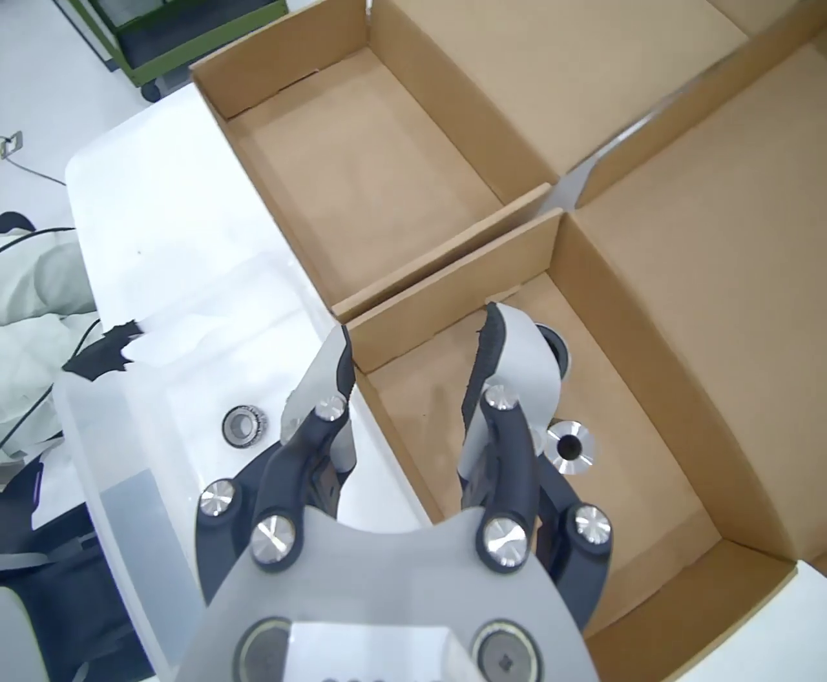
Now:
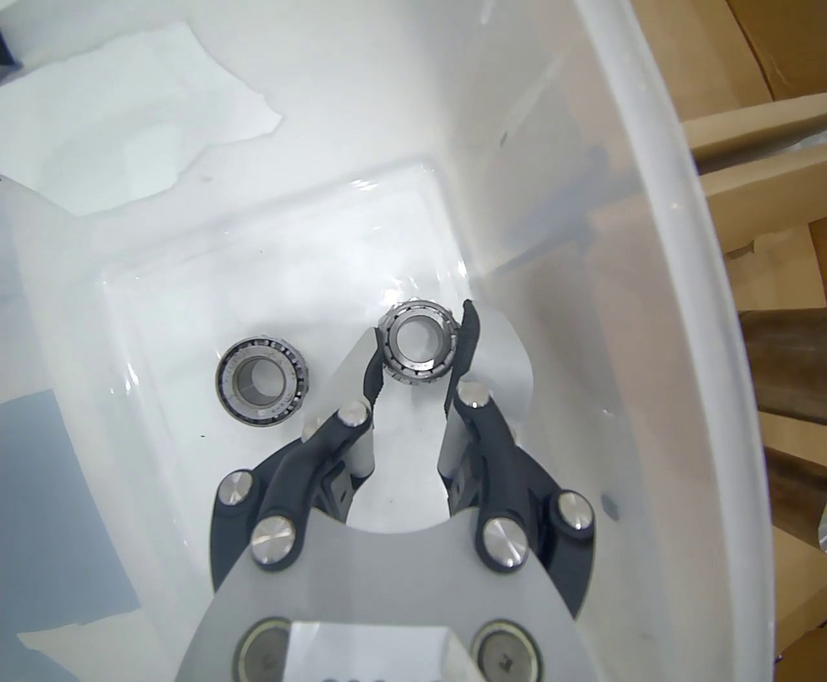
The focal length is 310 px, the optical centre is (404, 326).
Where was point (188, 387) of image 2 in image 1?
[211, 438]
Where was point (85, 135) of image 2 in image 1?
[152, 325]
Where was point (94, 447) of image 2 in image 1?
[166, 479]
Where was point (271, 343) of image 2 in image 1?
[245, 407]
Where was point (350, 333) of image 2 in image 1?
[284, 395]
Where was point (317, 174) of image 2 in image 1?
[260, 322]
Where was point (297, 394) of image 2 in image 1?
[259, 429]
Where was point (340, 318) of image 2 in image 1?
[279, 389]
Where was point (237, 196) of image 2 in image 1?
[225, 341]
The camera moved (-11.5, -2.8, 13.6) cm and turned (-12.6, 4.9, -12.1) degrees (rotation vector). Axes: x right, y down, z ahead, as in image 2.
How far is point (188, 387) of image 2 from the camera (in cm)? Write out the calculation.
Same point in image 1: (211, 438)
Lens distortion: small
Without the rotation = (211, 438) rotated by (12.6, -4.9, 12.1) degrees = (168, 325)
Shift in y = 325 - 387 = -62 px
Pixels from centre = 325 - 326 = -1 px
Depth = (focal length · move down - pixels from centre · move ahead) / shift = (310 · (-2.8) - (-1) · 13.6) / (-62) = (-868 - (-13.6)) / (-62) = -854.4 / (-62) = 13.8 cm
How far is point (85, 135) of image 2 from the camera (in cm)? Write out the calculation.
Same point in image 1: (152, 325)
Lens distortion: too large to triangulate
Depth by eye ≈ 13.8 cm
